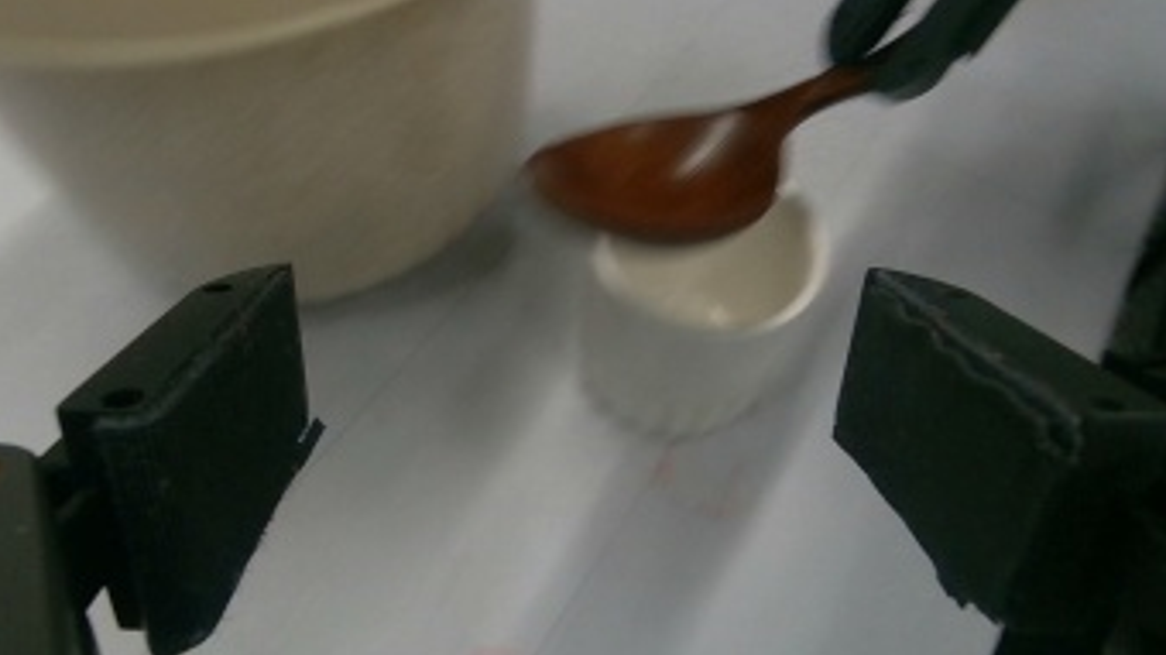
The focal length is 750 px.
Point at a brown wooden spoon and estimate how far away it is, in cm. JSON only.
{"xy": [663, 180], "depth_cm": 18.9}
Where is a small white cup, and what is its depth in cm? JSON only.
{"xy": [684, 348], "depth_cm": 19.8}
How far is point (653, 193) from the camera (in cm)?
18.9
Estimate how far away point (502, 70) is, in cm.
21.9
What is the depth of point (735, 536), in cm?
23.1
